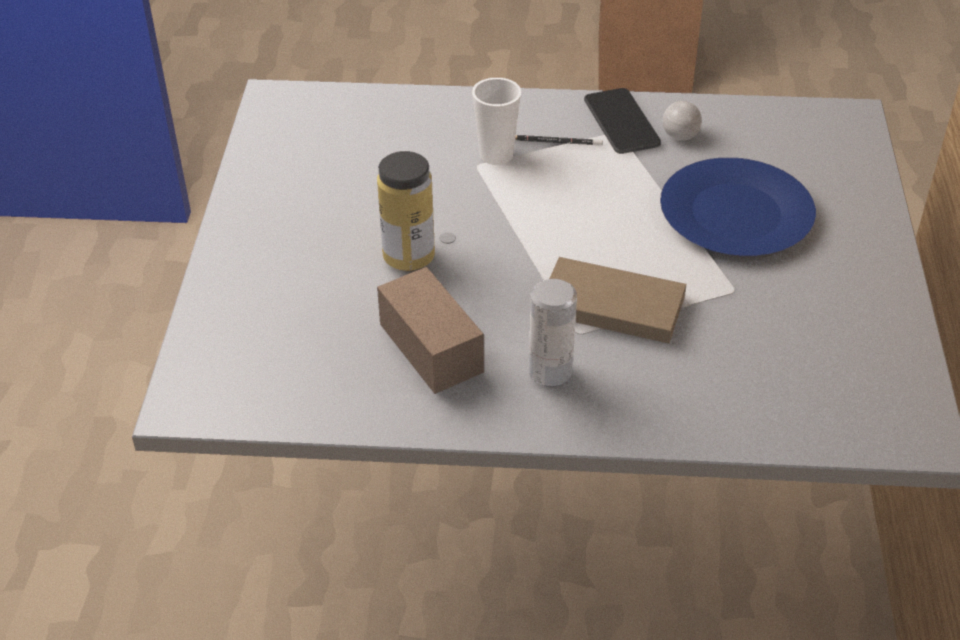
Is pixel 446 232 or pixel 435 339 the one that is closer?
pixel 435 339

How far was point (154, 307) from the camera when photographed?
112.87 inches

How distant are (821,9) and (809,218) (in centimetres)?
202.6

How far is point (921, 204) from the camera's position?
3093 mm

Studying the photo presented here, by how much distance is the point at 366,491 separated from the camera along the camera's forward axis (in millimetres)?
2512

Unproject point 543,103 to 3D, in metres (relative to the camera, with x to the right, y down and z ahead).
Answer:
(0.096, -0.326, 2.066)

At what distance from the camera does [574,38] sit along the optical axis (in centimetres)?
359.1

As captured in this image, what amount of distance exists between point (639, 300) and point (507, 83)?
0.400 m

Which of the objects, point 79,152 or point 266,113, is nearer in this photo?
point 266,113

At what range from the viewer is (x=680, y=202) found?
1.876 meters

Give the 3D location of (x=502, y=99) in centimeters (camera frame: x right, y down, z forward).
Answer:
(3.2, -31.1, 193.6)

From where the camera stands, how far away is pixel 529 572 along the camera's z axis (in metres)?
2.381

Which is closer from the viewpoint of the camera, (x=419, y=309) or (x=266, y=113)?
(x=419, y=309)

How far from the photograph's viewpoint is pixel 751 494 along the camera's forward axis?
2501 mm

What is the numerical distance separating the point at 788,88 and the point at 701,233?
5.658 ft

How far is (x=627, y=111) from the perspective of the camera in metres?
2.032

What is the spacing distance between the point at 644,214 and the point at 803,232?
213 millimetres
